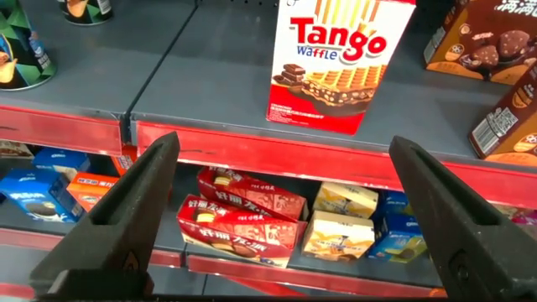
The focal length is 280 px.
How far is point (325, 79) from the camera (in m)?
0.256
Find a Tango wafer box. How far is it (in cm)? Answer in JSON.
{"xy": [338, 34], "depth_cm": 22.3}
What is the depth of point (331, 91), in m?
0.265
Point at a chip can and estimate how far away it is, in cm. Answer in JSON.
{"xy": [27, 66], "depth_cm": 29.9}
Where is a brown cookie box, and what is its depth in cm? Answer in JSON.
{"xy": [482, 47], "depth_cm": 37.2}
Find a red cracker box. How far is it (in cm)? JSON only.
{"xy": [248, 235], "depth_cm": 56.0}
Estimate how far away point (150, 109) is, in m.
0.307
